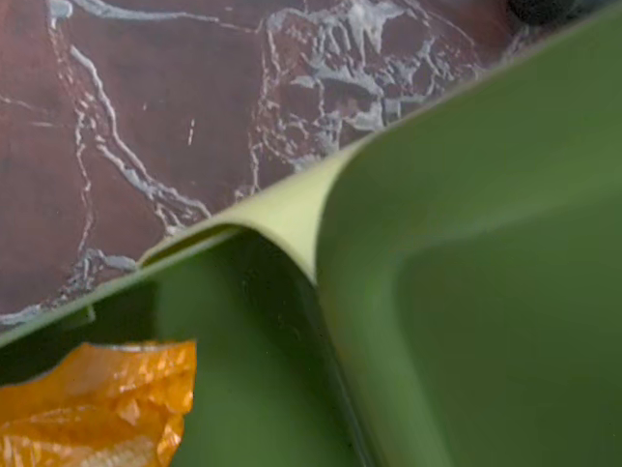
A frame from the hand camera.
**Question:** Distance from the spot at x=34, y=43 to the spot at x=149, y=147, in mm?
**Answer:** 40 millimetres

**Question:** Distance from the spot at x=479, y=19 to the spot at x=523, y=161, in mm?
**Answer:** 216 millimetres

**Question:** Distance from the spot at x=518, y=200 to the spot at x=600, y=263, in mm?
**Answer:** 9 millimetres

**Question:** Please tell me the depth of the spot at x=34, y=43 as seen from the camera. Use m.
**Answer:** 0.165 metres

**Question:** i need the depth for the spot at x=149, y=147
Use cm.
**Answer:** 18.1 centimetres

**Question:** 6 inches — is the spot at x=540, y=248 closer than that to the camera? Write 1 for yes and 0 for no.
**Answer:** 1

